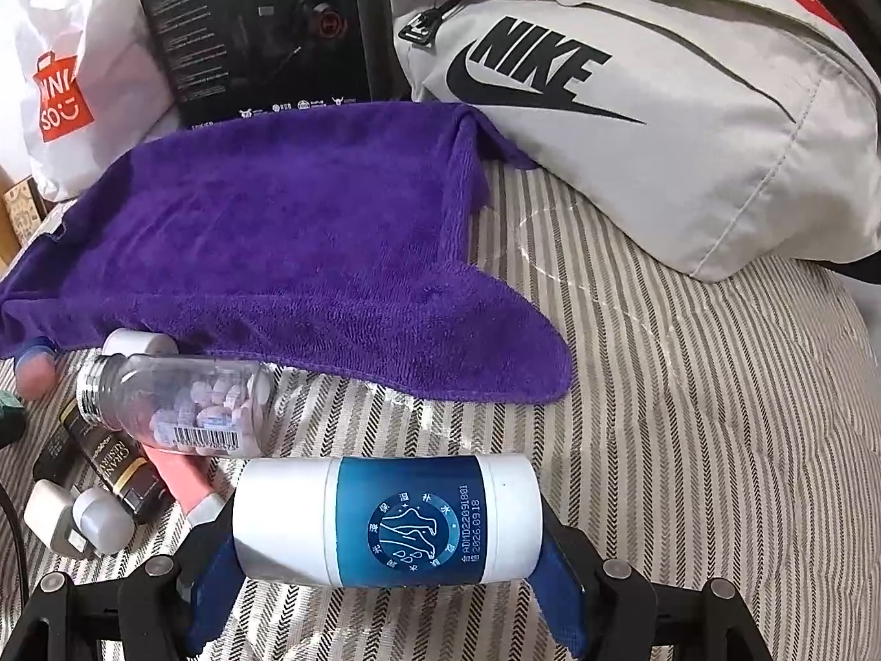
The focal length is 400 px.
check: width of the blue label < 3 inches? Yes.
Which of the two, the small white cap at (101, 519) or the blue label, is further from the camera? The small white cap.
